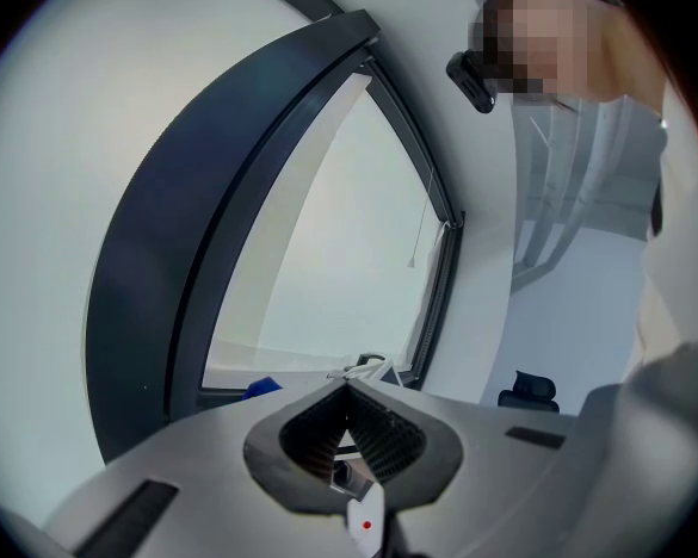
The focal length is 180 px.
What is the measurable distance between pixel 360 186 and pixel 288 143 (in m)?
0.250

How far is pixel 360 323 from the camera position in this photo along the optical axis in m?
0.476

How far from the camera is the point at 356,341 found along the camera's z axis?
1.553 feet

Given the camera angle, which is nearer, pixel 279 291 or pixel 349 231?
pixel 279 291

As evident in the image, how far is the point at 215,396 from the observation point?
17.5 cm

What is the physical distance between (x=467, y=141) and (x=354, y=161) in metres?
0.489

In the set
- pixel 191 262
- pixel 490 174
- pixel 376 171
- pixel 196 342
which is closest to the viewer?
pixel 191 262

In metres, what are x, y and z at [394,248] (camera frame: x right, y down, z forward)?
(0.141, -0.095, 0.550)

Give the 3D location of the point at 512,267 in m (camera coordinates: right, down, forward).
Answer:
(0.735, -0.058, 0.655)

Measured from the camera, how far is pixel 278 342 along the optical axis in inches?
12.03

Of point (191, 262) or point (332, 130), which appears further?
point (332, 130)

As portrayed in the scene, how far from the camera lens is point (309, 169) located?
30.4 centimetres

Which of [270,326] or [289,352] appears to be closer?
[270,326]

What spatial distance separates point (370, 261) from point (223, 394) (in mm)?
414

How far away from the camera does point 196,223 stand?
4.65 inches

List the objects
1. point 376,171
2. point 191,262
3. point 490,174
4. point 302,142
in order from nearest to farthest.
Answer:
point 191,262
point 302,142
point 376,171
point 490,174

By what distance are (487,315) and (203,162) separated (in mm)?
943

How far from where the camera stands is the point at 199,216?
0.392ft

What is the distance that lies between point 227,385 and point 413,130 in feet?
2.414

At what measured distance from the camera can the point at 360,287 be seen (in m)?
0.456

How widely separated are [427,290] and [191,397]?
83.3 cm

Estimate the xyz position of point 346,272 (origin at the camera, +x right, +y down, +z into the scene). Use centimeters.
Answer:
(-0.5, -1.5, 41.0)

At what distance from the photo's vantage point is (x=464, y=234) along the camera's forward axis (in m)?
0.836
